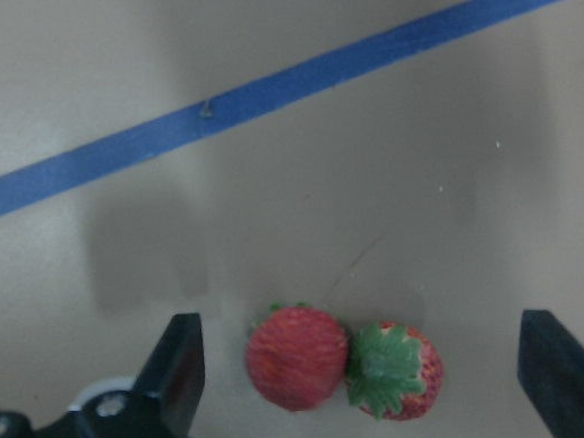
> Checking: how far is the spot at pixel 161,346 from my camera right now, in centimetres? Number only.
12.7
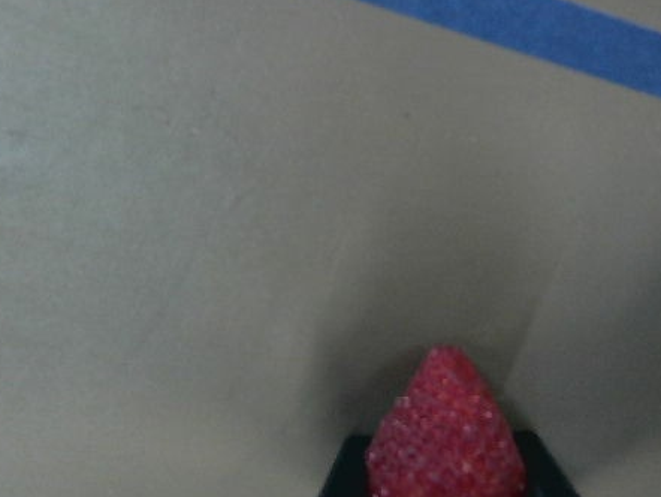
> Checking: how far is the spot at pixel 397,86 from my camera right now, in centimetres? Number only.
11.7
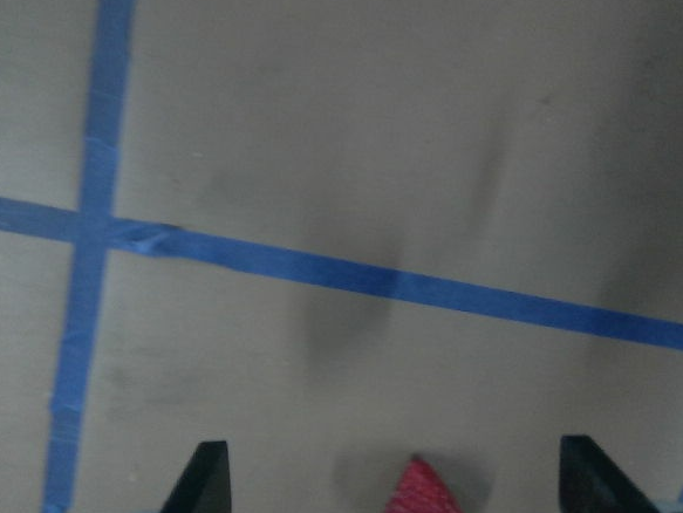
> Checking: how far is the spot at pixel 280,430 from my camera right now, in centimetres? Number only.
18.9
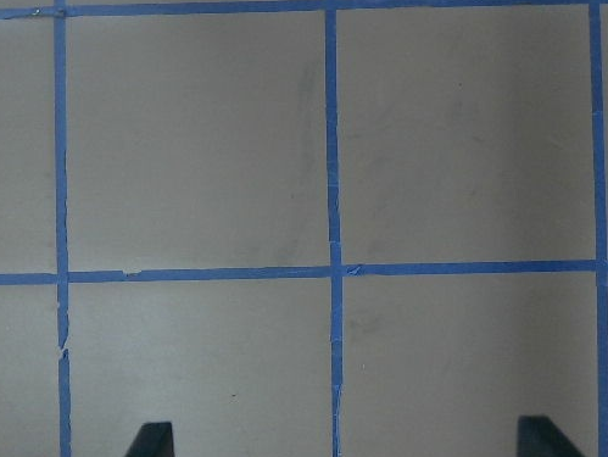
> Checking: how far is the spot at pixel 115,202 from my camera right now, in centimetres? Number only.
50.3
